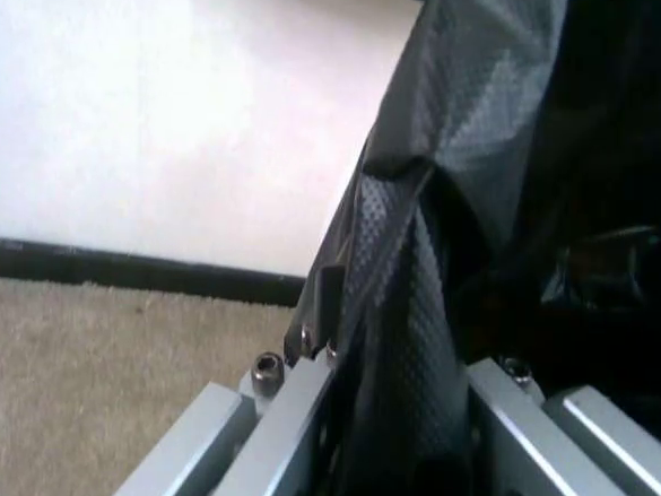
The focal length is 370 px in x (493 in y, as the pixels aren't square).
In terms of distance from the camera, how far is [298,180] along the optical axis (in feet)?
1.648

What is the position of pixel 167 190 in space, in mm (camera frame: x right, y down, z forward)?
(-211, -56, 475)

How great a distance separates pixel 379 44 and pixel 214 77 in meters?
0.189

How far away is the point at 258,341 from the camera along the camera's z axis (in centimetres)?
57.0

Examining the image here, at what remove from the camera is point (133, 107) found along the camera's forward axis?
0.413 meters

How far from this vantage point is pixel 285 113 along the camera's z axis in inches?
17.66

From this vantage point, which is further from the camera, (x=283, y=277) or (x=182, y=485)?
(x=283, y=277)

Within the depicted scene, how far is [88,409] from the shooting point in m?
0.440

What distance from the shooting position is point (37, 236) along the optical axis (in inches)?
18.73

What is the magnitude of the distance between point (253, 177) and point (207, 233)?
0.098m

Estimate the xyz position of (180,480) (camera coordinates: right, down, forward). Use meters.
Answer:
(-0.026, 0.030, 0.063)

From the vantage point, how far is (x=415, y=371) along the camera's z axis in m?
0.068

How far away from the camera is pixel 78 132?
0.416 m

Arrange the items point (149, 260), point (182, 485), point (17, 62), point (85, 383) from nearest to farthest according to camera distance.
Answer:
point (182, 485)
point (17, 62)
point (85, 383)
point (149, 260)

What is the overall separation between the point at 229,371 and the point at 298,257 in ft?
0.536

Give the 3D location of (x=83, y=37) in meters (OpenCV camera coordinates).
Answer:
(-0.248, -0.158, 0.368)

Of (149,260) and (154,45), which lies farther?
(149,260)

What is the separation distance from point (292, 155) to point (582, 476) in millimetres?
446

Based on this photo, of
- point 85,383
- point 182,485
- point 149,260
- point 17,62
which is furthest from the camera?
point 149,260

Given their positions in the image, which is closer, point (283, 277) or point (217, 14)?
point (217, 14)

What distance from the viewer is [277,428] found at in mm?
71

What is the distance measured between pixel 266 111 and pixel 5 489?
408 millimetres

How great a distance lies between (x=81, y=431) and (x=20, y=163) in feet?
0.797
